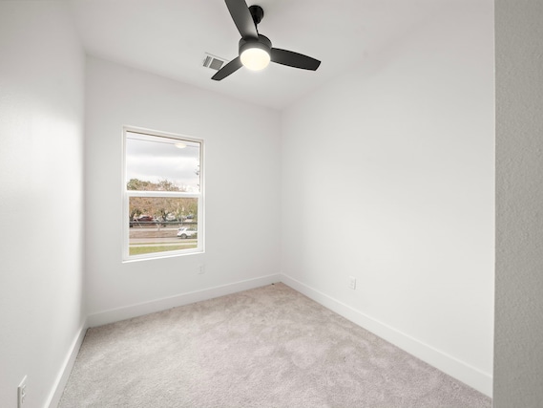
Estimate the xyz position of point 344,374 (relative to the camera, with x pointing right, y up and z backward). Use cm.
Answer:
(55, -127, -175)

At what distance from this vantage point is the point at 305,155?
3184mm

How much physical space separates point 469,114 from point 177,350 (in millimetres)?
2954

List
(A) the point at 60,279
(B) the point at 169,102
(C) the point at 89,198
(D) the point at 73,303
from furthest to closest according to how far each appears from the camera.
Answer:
1. (B) the point at 169,102
2. (C) the point at 89,198
3. (D) the point at 73,303
4. (A) the point at 60,279

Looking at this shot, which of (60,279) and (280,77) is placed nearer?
(60,279)

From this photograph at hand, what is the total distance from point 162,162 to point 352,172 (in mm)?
2258

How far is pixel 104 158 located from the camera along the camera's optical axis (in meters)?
2.41

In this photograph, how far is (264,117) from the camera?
138 inches

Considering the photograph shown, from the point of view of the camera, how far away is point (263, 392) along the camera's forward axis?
1.59 metres

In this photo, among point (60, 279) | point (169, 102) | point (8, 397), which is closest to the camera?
point (8, 397)

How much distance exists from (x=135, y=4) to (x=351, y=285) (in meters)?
3.15

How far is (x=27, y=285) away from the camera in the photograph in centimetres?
113

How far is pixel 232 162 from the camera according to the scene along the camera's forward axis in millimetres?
3221

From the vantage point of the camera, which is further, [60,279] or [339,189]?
[339,189]

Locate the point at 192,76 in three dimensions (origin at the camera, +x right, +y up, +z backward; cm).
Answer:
(-92, 148, -270)

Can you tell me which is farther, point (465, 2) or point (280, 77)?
point (280, 77)

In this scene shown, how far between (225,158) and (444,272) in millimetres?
2652

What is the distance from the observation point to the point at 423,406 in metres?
1.48

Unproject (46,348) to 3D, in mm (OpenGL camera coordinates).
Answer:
(-1305, -834, -1334)

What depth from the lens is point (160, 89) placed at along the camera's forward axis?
106 inches

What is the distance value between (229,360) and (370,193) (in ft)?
6.49

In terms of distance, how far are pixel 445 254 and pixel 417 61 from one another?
1.60 m

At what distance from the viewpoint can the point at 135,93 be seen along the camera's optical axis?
8.39 feet
